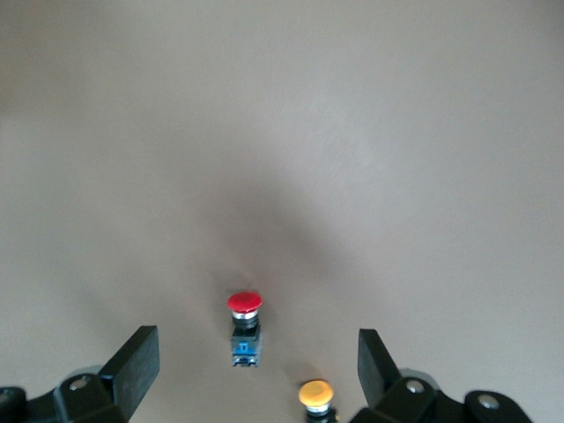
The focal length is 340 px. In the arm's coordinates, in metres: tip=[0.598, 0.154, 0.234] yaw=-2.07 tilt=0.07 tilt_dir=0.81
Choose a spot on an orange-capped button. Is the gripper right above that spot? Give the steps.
Orange-capped button: at (315, 395)
Where the gripper would land: (287, 244)
Error right in the picture ≈ 0.031 m
Error up in the picture ≈ -0.171 m
Picture right, in the arm's axes = (cos(yaw), sin(yaw)) = (cos(-2.07), sin(-2.07)) = (-0.479, -0.878)
Picture up, in the arm's axes = (-sin(yaw), cos(yaw)) = (0.878, -0.479)
Move = error right * picture right + error up * picture up = 0.031 * (-0.479, -0.878) + (-0.171) * (0.878, -0.479) = (-0.165, 0.055) m
Goal = tip + move = (0.598, 0.154) + (-0.165, 0.055) = (0.433, 0.209) m
Distance to move = sqrt((-0.165)^2 + 0.055^2) = 0.174 m
Lined up (within 0.02 m)? 0.174 >= 0.02, so no
